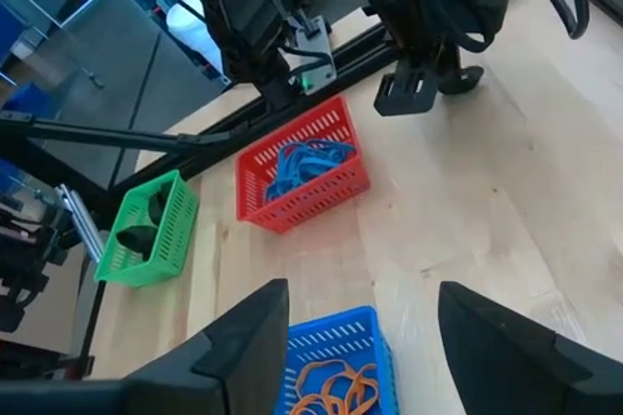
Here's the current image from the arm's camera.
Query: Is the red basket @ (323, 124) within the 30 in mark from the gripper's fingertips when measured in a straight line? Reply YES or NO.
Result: YES.
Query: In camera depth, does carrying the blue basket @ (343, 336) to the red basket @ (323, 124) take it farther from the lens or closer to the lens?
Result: Farther.
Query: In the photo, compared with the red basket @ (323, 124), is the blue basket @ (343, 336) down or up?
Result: Down.
